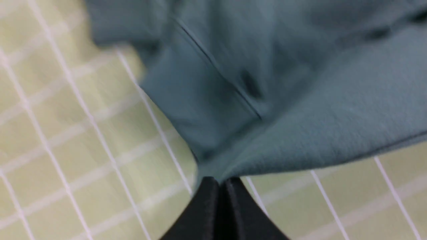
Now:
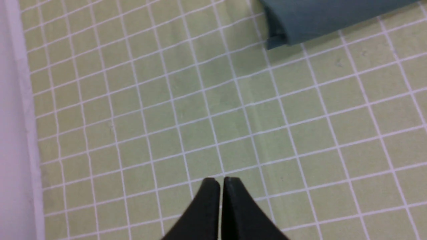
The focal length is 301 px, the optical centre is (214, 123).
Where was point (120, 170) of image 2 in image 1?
out of view
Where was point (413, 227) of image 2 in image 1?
out of view
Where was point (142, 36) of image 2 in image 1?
out of view
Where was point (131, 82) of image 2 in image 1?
out of view
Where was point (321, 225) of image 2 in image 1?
out of view
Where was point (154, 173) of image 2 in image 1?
out of view
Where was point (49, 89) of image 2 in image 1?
out of view
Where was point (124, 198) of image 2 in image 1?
out of view
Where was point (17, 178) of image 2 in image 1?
out of view
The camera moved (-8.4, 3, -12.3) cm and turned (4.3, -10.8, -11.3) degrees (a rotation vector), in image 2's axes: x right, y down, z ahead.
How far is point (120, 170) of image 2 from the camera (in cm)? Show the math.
In image 1: out of view, so can't triangulate
Depth ~ 42.5 cm
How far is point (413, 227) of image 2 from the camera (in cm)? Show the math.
In image 1: out of view, so can't triangulate
Depth ~ 32.2 cm
